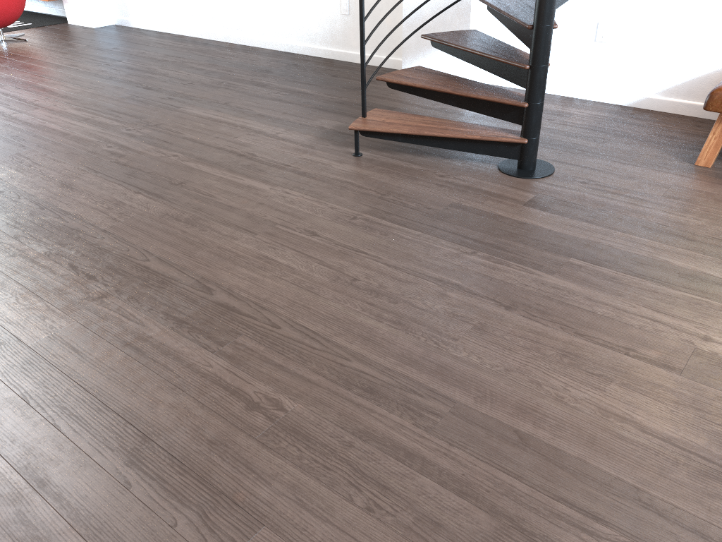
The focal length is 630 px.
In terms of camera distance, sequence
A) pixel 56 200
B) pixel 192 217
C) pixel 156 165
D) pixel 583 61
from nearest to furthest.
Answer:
pixel 192 217, pixel 56 200, pixel 156 165, pixel 583 61

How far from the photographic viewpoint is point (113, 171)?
3.54 m

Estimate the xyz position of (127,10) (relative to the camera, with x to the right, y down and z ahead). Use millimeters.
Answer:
(-2811, -3143, 7542)

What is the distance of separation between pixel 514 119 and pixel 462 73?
158cm

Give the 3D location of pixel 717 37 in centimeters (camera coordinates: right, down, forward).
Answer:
(220, -145, 387)

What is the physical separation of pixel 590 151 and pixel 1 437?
321cm

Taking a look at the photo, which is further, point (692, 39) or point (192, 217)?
point (692, 39)

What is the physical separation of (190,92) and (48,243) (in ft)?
8.20

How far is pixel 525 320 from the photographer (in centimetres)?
221

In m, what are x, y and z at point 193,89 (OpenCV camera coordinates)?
(-1.35, -1.46, 5.03)

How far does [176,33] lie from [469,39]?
458cm

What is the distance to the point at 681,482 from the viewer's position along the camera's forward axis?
159cm

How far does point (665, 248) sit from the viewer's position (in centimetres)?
262

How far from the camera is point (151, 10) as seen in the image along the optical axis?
726 cm

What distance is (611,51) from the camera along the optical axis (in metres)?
4.29

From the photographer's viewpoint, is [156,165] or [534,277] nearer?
[534,277]

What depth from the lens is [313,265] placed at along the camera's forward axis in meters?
2.57

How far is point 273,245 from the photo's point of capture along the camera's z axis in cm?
273

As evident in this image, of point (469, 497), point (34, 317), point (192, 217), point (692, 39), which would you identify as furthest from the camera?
point (692, 39)

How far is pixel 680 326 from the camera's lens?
7.09ft

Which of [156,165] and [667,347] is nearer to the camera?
[667,347]

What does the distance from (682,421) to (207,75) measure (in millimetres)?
4761

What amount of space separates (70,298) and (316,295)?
95 centimetres
